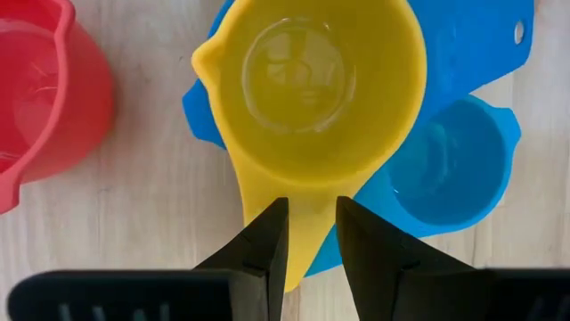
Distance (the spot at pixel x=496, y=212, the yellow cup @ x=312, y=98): 14.1 cm
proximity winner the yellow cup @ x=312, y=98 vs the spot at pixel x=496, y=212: The yellow cup @ x=312, y=98
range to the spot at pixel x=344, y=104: 13.0 cm
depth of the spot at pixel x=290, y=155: 11.9 cm
